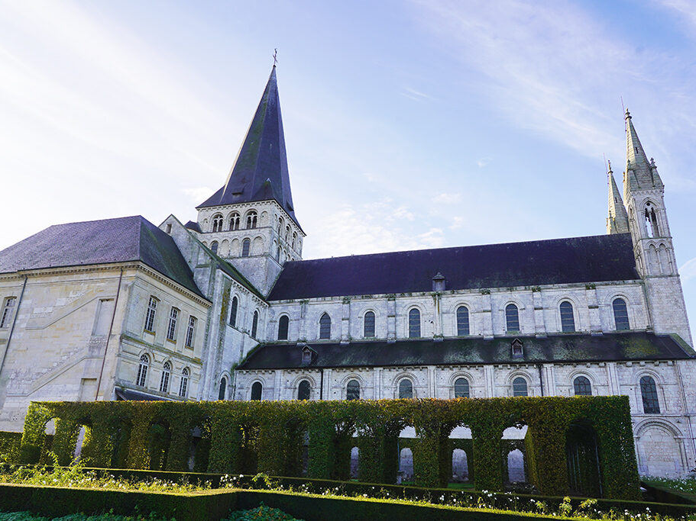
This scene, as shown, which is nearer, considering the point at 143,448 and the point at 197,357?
the point at 143,448

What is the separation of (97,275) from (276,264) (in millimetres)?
16811

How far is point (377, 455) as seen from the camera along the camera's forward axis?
19828 millimetres

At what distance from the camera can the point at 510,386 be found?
2954 centimetres

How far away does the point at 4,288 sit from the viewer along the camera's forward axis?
2937 centimetres

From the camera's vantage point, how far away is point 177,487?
50.5 ft

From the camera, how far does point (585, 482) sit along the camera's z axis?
21.0 meters

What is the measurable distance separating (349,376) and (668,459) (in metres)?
18.5

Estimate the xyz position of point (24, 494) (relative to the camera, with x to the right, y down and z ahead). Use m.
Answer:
(-8.52, 6.19, 13.01)

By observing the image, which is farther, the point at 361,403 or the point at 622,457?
the point at 361,403

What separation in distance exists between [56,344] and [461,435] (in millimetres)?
23181

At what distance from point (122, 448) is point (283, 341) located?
16034mm

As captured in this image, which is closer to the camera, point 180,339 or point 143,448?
point 143,448

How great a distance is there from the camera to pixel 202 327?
31.8 m

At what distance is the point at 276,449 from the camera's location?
21.0 meters

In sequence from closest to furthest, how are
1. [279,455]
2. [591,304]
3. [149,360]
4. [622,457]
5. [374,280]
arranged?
[622,457] < [279,455] < [149,360] < [591,304] < [374,280]

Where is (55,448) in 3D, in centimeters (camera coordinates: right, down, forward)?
(-1360, 878, 2293)

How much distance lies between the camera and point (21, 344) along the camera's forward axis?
27.0m

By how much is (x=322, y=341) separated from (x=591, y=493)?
20.9m

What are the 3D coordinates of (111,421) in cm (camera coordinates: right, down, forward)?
(-1084, 741, 2261)

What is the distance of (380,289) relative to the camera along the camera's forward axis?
3797 cm

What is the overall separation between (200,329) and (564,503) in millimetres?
24097

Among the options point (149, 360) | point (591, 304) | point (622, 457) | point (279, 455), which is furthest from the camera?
point (591, 304)
